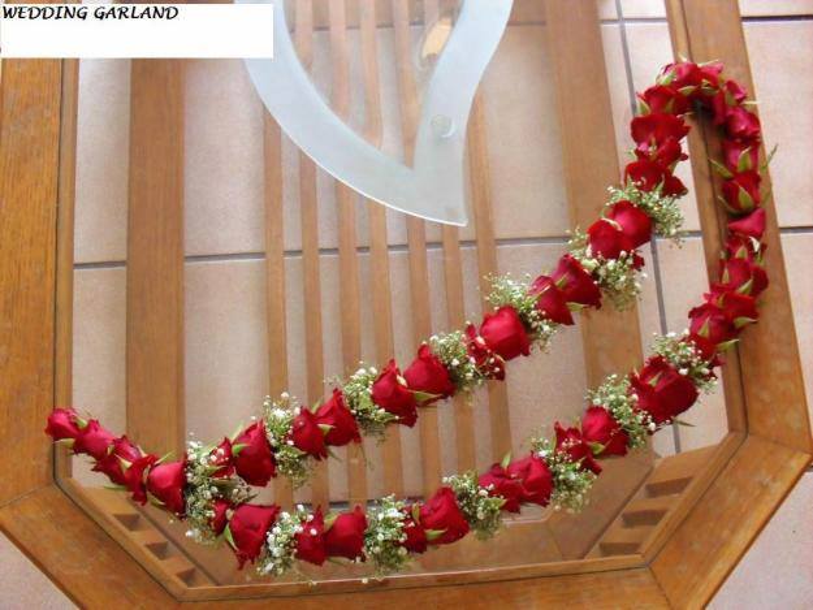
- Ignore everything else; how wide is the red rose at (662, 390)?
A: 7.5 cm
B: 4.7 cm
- B
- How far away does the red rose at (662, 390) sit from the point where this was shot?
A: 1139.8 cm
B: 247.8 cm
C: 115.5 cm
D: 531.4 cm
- C
